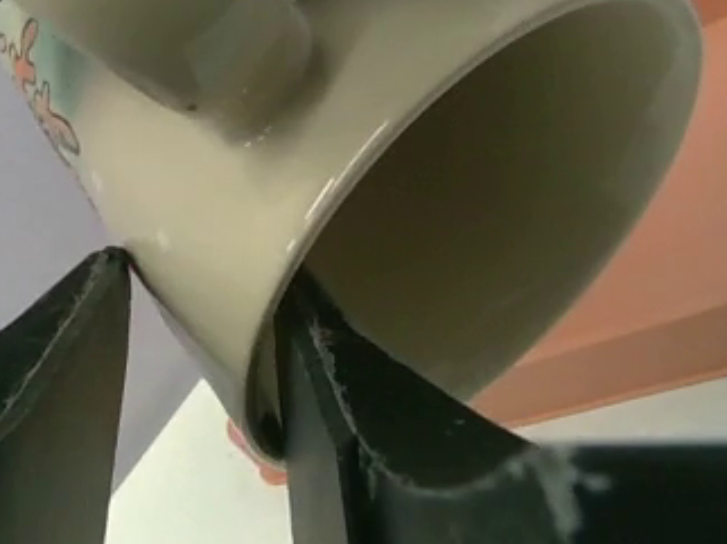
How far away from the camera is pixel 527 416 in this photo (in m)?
0.44

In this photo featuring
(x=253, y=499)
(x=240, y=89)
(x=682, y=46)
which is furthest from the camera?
(x=253, y=499)

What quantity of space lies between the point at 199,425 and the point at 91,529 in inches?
20.64

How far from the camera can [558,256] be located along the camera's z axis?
18.1cm

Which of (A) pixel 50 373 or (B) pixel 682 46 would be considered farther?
(B) pixel 682 46

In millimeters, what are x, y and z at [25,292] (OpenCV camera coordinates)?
(-230, 15, 587)

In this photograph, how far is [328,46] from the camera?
11.0cm

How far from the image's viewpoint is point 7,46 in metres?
0.16

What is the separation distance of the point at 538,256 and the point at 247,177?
0.09 metres

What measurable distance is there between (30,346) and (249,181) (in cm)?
3.4

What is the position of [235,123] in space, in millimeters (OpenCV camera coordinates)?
(-16, -19, 111)

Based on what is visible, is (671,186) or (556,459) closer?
(556,459)

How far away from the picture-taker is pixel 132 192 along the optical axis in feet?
0.43

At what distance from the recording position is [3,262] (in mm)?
574

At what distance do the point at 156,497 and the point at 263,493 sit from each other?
0.340 ft

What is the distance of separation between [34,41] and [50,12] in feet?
0.22

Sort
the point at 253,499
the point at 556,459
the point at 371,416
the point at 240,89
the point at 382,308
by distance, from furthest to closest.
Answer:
the point at 253,499 → the point at 382,308 → the point at 240,89 → the point at 371,416 → the point at 556,459

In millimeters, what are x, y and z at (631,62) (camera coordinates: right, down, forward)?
(45, -36, 155)

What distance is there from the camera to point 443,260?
0.615ft

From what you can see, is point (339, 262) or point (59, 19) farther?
point (339, 262)

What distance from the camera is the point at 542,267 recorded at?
182 millimetres

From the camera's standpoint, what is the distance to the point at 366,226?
191 mm

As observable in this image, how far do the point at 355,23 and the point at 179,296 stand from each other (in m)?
0.05
